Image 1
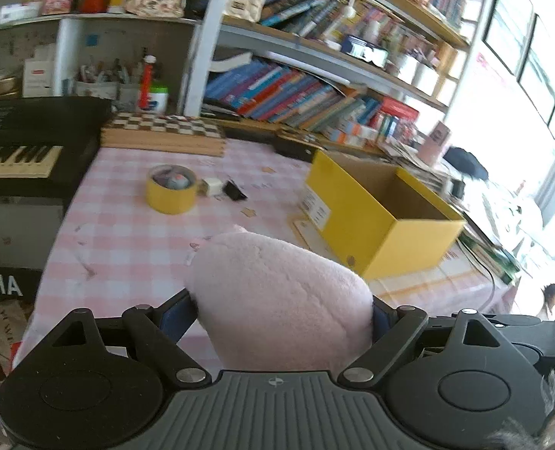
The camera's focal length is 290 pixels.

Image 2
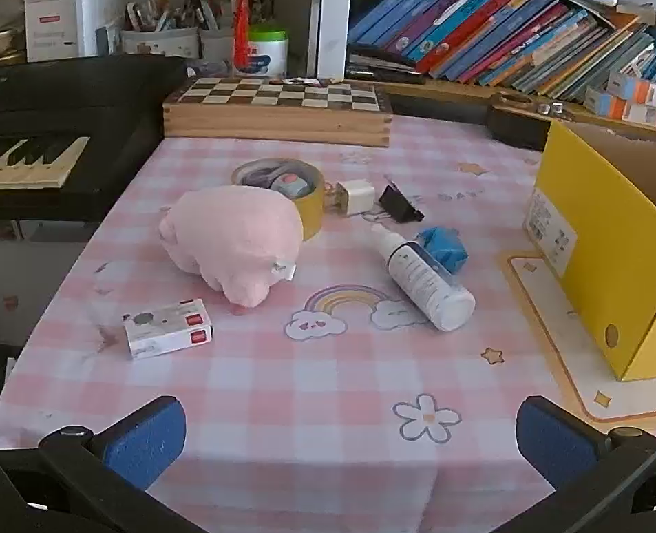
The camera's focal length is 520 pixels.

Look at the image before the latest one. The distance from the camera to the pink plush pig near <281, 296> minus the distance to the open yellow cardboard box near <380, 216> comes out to -0.253 m.
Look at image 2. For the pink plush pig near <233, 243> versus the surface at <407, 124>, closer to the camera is the pink plush pig near <233, 243>.
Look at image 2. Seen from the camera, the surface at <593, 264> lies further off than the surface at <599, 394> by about 0.053 m.
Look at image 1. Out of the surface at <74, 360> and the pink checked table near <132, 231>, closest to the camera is the surface at <74, 360>.
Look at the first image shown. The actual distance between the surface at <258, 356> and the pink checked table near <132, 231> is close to 0.313 m.
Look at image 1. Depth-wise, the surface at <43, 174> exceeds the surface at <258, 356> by 0.255 m.
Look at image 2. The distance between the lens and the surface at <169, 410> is 0.122 m.
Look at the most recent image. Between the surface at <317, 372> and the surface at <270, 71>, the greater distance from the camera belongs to the surface at <270, 71>.
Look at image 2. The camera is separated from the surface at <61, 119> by 0.574 m.
